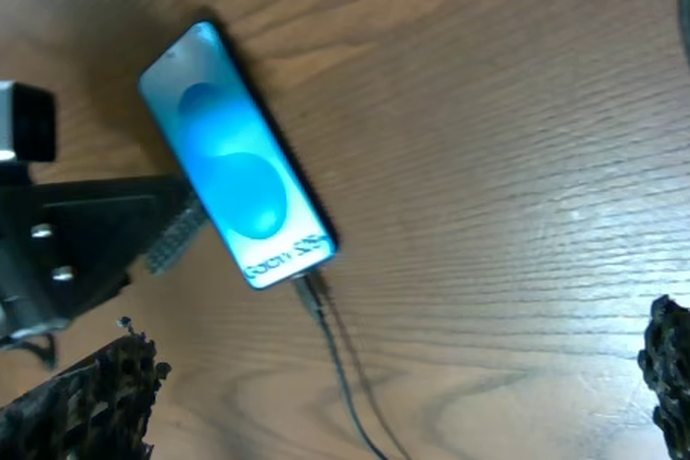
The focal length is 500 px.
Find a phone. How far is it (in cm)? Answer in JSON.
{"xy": [217, 127], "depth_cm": 30.0}
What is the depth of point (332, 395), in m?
0.34
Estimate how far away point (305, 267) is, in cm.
30.0
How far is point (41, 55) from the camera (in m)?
0.41
